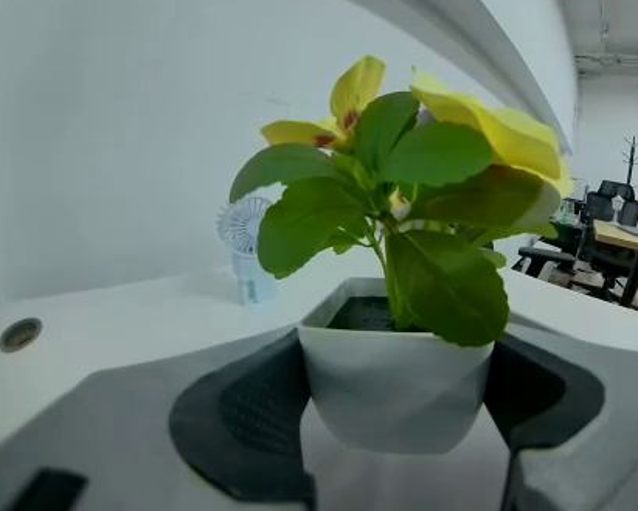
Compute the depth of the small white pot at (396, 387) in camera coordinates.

Estimated at 89 mm.

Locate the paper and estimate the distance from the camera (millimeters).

I don't see the paper anywhere in the frame.

